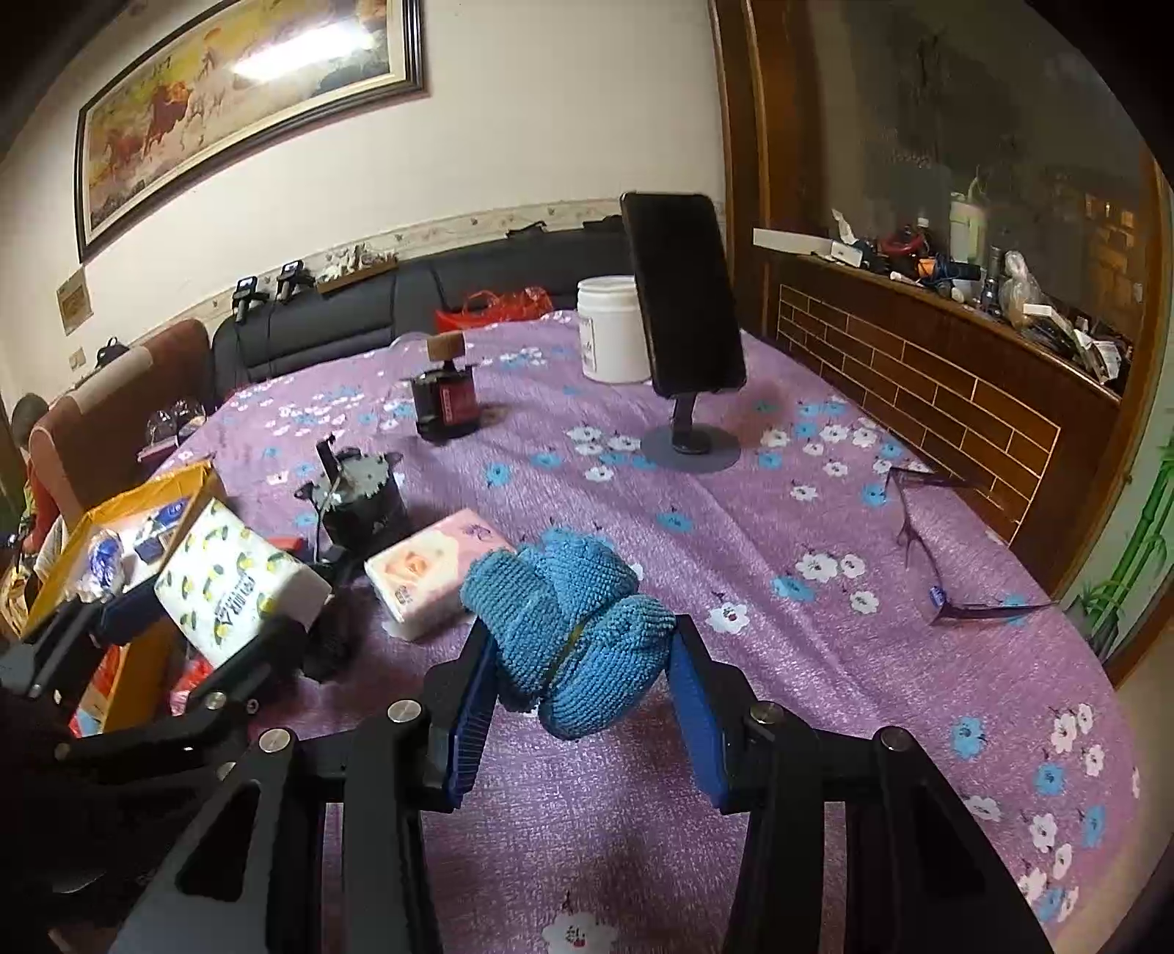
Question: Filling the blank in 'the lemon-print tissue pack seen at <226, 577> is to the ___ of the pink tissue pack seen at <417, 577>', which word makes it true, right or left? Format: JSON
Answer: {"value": "left"}

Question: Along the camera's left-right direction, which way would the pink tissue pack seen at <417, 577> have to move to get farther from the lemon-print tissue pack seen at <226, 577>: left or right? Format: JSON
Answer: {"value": "right"}

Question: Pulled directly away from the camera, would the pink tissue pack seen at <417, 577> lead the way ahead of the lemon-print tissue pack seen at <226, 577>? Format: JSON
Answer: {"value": "yes"}

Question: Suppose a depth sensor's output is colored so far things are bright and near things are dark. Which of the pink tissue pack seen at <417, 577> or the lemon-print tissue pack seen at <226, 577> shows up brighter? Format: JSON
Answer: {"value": "the pink tissue pack"}

